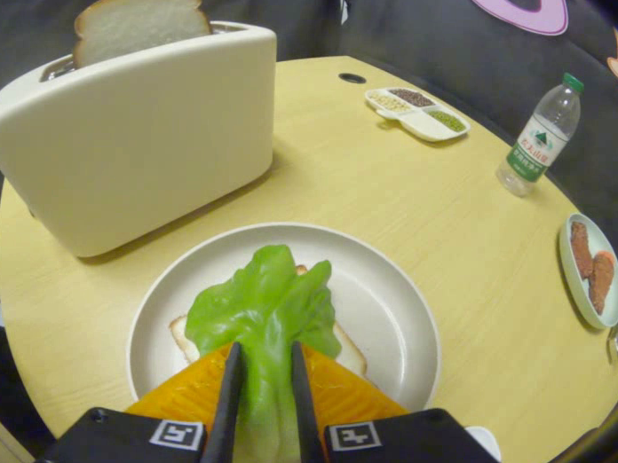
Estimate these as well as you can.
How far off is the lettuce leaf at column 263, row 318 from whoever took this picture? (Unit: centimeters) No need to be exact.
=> 14 centimeters
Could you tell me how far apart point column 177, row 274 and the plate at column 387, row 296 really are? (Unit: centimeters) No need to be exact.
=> 15 centimeters
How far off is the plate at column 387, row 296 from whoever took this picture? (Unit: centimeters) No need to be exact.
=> 21 centimeters
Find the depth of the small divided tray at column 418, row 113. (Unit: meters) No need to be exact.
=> 0.40 meters
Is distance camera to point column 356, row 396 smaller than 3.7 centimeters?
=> no
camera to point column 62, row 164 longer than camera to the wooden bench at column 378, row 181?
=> no
